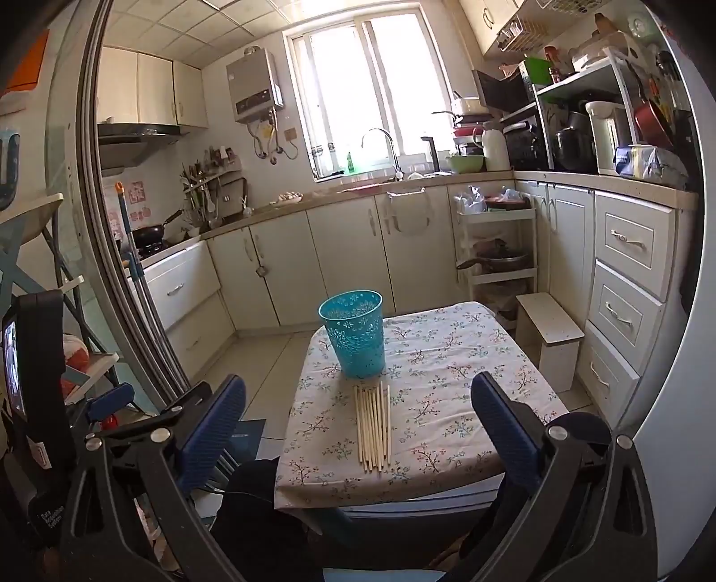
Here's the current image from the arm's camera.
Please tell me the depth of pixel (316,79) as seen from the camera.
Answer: Roughly 1.534m
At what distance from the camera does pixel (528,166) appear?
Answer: Roughly 1.162m
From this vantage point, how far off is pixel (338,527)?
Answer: Roughly 0.446m
